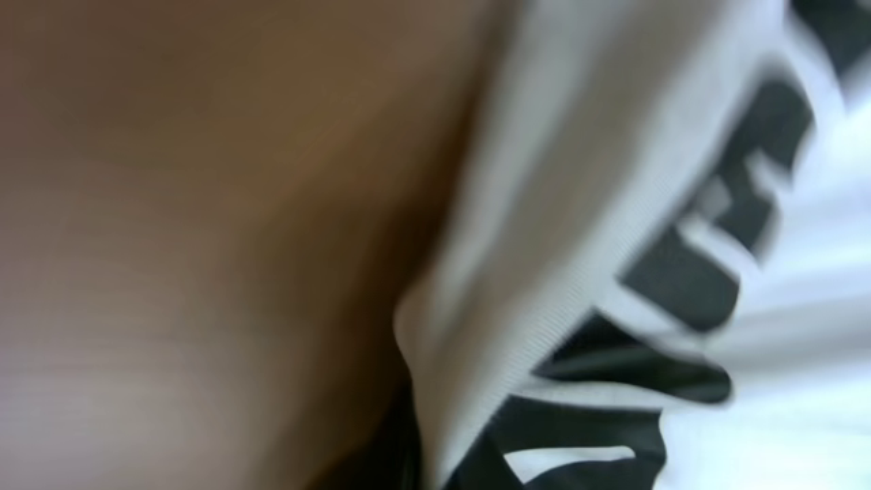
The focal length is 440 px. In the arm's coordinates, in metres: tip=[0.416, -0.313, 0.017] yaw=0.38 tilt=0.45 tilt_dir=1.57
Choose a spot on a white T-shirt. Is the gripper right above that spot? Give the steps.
White T-shirt: pixel (633, 319)
Going straight down, the gripper lands at: (417, 370)
Error right in the image: about 0.062 m
Error up in the image: about 0.013 m
Image right, in the arm's axes = (cos(yaw), sin(yaw)) = (cos(0.38), sin(0.38)) = (0.929, 0.371)
Image up, in the arm's axes = (-sin(yaw), cos(yaw)) = (-0.371, 0.929)
Move = error right * image right + error up * image up = 0.062 * (0.929, 0.371) + 0.013 * (-0.371, 0.929) = (0.053, 0.035) m
Target = tip + move = (0.416, -0.313) + (0.053, 0.035) = (0.469, -0.278) m
Length of the move = sqrt(0.053^2 + 0.035^2) = 0.064 m
Lined up (within 0.02 m)? 0.064 >= 0.02, so no
